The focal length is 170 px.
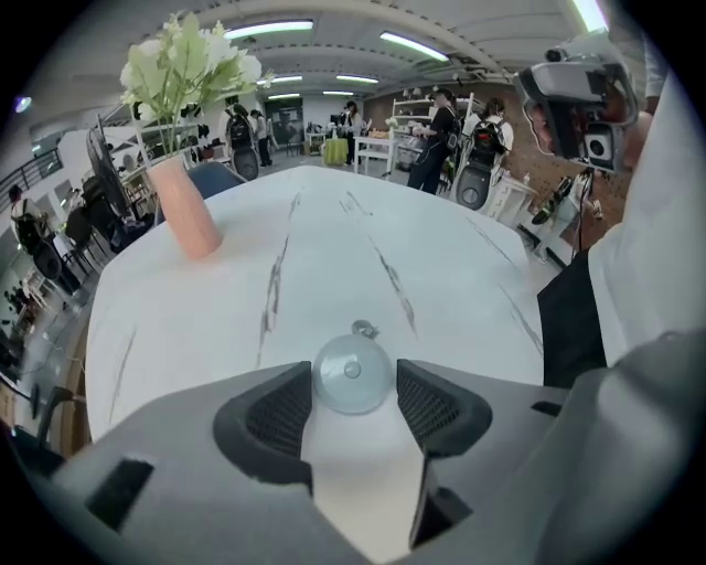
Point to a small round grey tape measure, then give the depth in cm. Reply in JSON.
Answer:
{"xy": [350, 374], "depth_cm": 9.1}

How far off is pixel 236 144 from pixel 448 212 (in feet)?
9.709

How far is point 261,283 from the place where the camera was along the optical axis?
0.527 feet

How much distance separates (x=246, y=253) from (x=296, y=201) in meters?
0.166

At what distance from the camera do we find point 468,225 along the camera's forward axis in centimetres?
27.7

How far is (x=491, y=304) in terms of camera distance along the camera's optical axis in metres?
0.156

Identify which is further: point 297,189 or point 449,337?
point 297,189

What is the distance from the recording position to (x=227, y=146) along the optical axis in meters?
1.772

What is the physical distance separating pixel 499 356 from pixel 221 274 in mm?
303

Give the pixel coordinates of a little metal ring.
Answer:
[364,329]

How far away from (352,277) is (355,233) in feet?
0.281

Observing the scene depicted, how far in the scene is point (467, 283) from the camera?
0.574 feet

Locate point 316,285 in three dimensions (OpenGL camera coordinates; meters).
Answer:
(-0.036, -0.005, -0.163)

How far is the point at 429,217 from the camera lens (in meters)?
0.281

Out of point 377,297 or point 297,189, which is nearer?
point 377,297

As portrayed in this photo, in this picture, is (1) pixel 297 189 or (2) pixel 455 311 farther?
(1) pixel 297 189

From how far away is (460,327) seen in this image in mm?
137

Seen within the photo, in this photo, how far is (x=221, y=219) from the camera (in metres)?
0.258

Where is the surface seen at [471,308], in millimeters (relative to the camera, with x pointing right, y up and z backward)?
(124, -29, -151)

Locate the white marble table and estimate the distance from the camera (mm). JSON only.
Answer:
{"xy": [221, 320], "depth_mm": 128}
